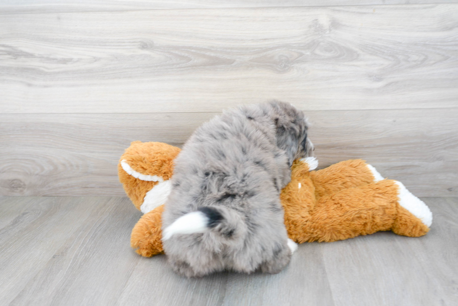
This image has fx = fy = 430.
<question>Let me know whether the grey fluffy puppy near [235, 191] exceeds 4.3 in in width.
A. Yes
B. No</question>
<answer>A</answer>
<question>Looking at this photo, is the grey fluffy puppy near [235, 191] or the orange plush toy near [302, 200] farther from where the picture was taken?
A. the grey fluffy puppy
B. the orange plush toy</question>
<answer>B</answer>
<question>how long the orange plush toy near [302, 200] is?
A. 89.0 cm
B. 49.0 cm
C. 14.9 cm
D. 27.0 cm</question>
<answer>B</answer>
